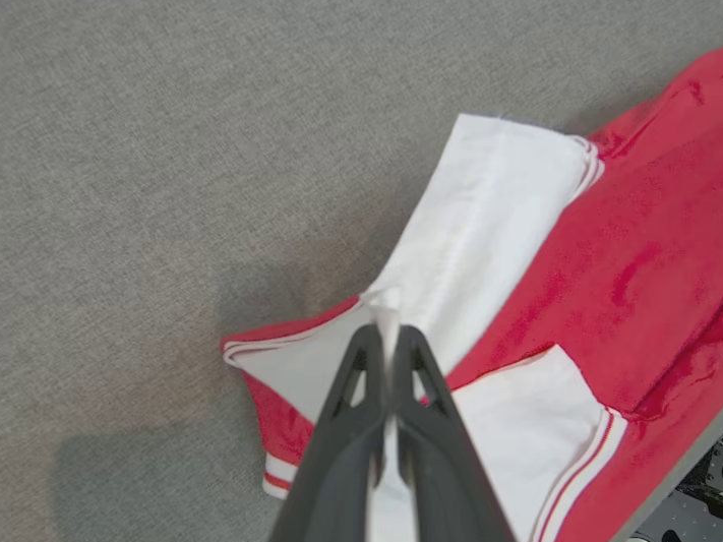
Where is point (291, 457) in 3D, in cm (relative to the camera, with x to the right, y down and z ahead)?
(-2.8, 7.4, 20.2)

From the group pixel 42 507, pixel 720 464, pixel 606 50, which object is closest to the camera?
pixel 42 507

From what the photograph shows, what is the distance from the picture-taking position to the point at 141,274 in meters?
0.212

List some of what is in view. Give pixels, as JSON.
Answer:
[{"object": "sleeve cloth", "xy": [464, 240]}]

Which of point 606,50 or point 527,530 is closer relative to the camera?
point 527,530

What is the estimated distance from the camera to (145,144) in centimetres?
21.8

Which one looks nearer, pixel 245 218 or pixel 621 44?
pixel 245 218

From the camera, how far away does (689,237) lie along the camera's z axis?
278 millimetres

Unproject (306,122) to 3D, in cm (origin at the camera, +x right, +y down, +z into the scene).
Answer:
(-2.5, -6.8, 23.3)

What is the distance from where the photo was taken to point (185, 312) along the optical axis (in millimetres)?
213

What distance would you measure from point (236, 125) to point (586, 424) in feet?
0.728

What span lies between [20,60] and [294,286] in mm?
148

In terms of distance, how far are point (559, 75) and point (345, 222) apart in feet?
0.500

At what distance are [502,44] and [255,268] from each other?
0.177m

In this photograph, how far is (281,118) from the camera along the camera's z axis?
23.1 cm

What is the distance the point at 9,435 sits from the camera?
196mm

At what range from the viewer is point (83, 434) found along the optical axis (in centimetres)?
20.1

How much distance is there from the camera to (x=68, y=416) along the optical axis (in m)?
0.201
